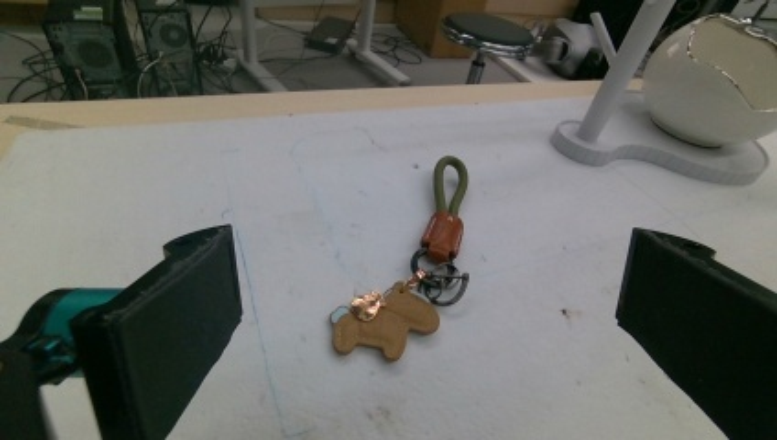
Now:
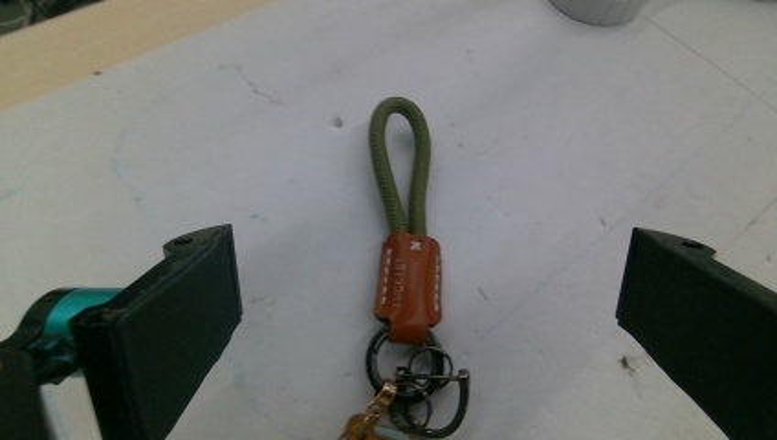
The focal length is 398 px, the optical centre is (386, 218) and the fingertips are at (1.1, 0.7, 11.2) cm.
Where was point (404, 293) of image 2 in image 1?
[439, 235]
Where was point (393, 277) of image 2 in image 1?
[434, 227]
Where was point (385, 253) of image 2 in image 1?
[432, 220]
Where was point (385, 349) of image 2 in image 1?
[423, 258]
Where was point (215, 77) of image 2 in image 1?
[352, 132]
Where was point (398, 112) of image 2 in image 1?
[452, 165]
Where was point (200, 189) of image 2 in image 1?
[333, 174]
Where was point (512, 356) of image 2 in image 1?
[495, 288]
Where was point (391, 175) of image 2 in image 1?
[442, 189]
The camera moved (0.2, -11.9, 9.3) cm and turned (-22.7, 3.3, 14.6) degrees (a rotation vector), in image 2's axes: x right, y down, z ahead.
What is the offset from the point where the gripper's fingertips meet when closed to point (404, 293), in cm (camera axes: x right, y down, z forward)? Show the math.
Same point in image 1: (439, 235)
Lens distortion: small
Without the rotation = (439, 235) rotated by (22.7, -3.3, -14.6) degrees = (400, 61)
Disparity in y = 61 - 293 = -232 px
Pixels from centre = 61 - 218 = -157 px
Depth = (focal length · move down - pixels from centre · move ahead) / disparity = (398 · (-11.9) - (-157) · 9.3) / (-232) = (-4736.2 - (-1460.1)) / (-232) = -3276.1 / (-232) = 14.1 cm
Right of the camera = (x - centre x) · depth / focal length = (404 - 386) · 14.1 / 398 = 0.6 cm
Down from the camera = (y - centre y) · depth / focal length = (293 - 218) · 14.1 / 398 = 2.7 cm
Offset = (right, down, depth) - fingertips = (0.6, 2.7, 14.1) - (1.1, 0.7, 11.2) = (-0.5, 2.0, 2.9) cm
Between the fingers? no
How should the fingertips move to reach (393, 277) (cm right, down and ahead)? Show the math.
Same point in image 1: (434, 227)
Lens distortion: small
Without the rotation = (434, 227) rotated by (22.7, -3.3, -14.6) degrees = (393, 53)
Disparity in y = 53 - 277 = -224 px
Pixels from centre = 53 - 218 = -165 px
Depth = (focal length · move down - pixels from centre · move ahead) / disparity = (398 · (-11.9) - (-165) · 9.3) / (-224) = (-4736.2 - (-1534.5)) / (-224) = -3201.7 / (-224) = 14.3 cm
Right of the camera = (x - centre x) · depth / focal length = (393 - 386) · 14.3 / 398 = 0.3 cm
Down from the camera = (y - centre y) · depth / focal length = (277 - 218) · 14.3 / 398 = 2.1 cm
Offset = (right, down, depth) - fingertips = (0.3, 2.1, 14.3) - (1.1, 0.7, 11.2) = (-0.8, 1.4, 3.1) cm
Between the fingers? no
